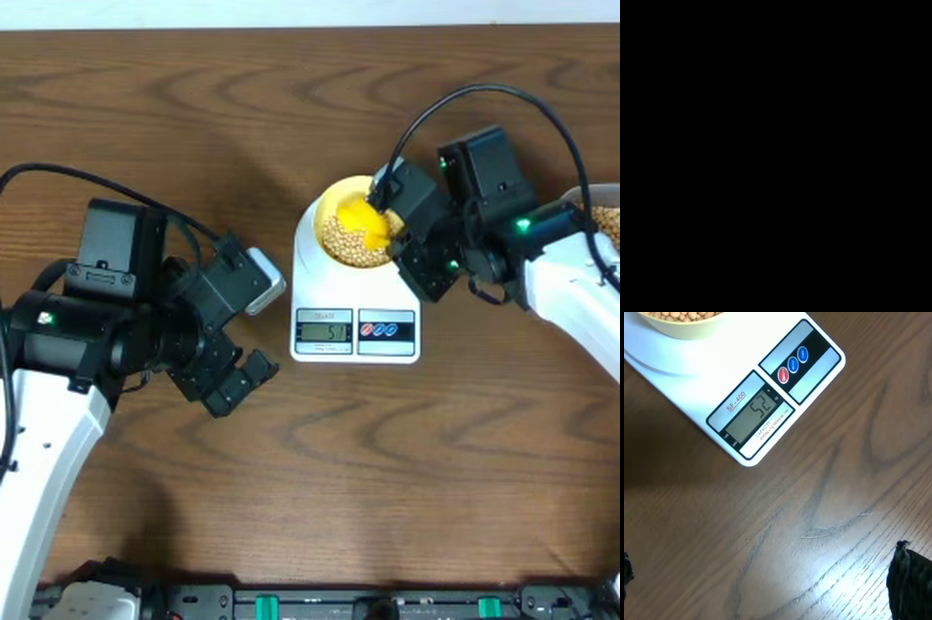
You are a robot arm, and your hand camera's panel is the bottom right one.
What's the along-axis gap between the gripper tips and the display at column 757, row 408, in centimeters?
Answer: approximately 18.9 centimeters
